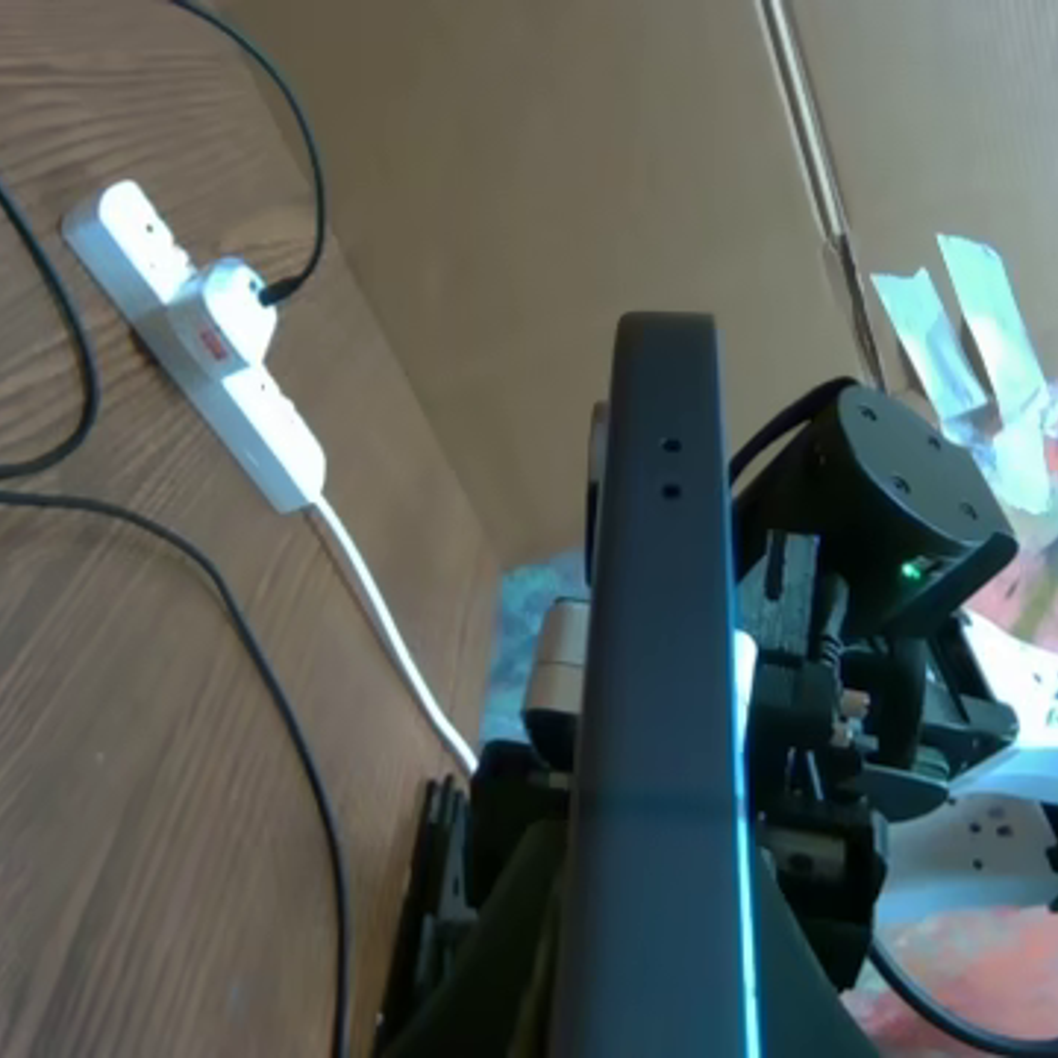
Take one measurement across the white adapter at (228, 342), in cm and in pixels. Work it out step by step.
Physical size ≈ 20.3 cm
Edge pixels: (107, 188), (326, 468)
Size in pixels = √((326 - 107)² + (468 - 188)²) = 355 px
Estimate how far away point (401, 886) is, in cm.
57.9
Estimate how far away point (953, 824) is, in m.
0.485
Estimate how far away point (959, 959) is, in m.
1.409
